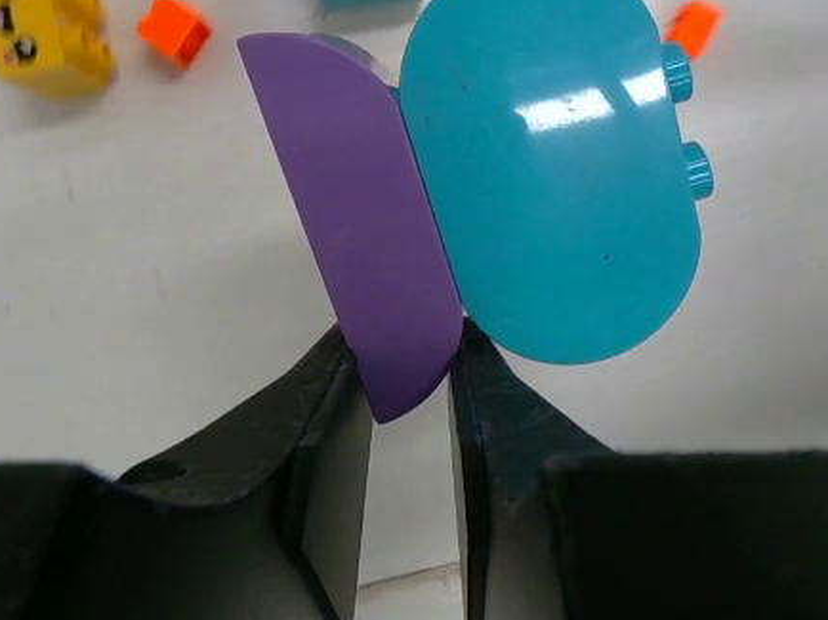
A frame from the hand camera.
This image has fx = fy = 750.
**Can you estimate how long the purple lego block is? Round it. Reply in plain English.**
Approximately 2 inches.

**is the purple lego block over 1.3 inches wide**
Nope.

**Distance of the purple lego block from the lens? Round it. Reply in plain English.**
4 inches from the camera.

